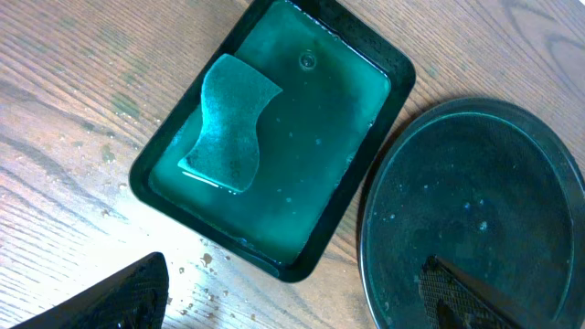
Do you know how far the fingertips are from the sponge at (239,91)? Roughly 215 mm.
